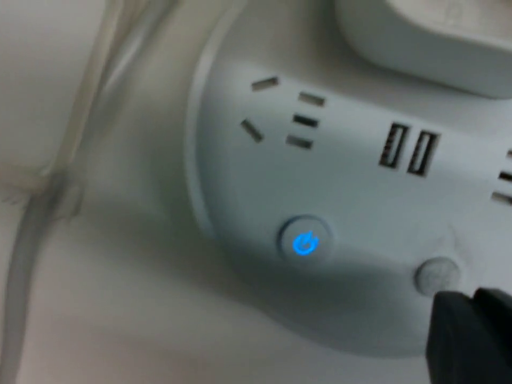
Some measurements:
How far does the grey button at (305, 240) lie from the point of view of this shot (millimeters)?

roughly 160 millimeters

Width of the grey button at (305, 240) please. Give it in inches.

roughly 0.7 inches

